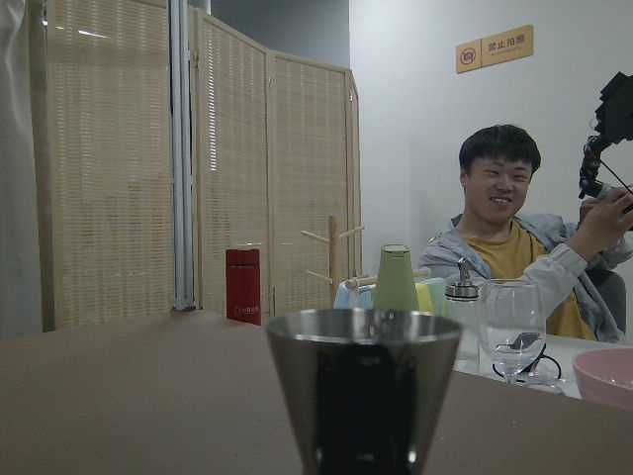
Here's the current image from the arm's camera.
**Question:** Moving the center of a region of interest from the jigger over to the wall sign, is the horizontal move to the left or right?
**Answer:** right

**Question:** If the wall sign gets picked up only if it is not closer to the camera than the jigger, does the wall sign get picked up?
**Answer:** yes

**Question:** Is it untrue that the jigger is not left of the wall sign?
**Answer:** yes

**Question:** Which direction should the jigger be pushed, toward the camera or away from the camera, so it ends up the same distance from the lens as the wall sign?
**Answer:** away from the camera

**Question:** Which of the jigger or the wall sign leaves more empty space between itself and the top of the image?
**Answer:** the jigger

